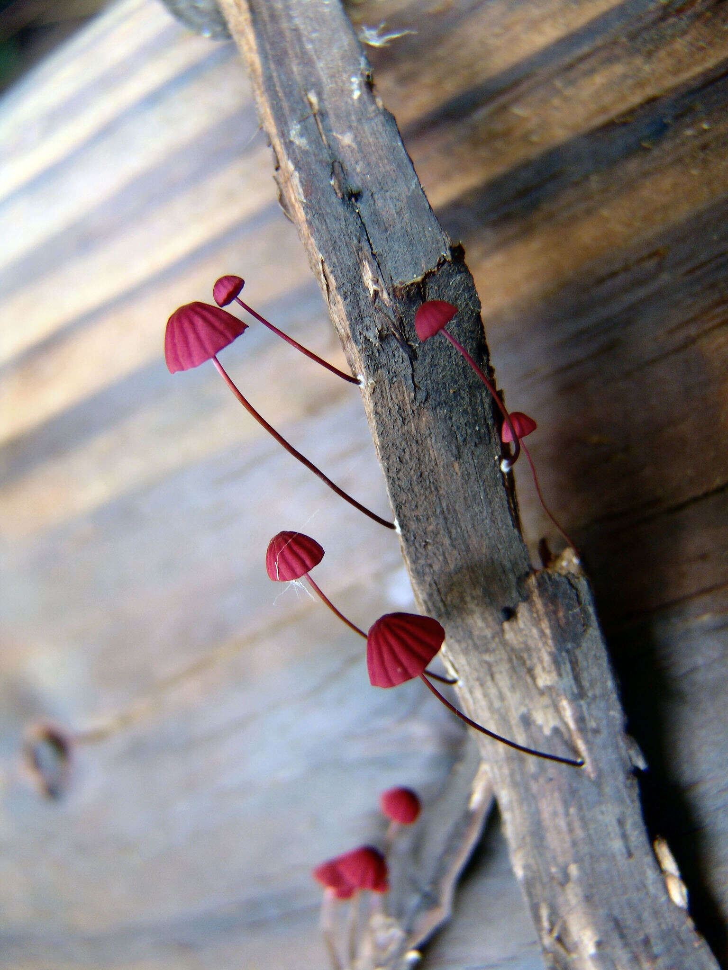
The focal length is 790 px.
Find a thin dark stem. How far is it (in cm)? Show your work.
Pixel: (294, 452)
Edge pixels: (213, 361), (393, 528)
Apparent size = sqrt((393 - 213)^2 + (528 - 361)^2) = 246 px
True size: about 2.4 cm
Depth = focal length * true size / apparent size = 790 * 2.4 / 246 = 7.7 cm
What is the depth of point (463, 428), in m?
0.077
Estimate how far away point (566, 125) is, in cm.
10.9
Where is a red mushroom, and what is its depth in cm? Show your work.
Pixel: (203, 345)
Edge pixels: (176, 310), (387, 528)
Apparent size = sqrt((387 - 176)^2 + (528 - 310)^2) = 303 px
True size: about 2.8 cm
Depth = focal length * true size / apparent size = 790 * 2.8 / 303 = 7.3 cm
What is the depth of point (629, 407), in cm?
10.3
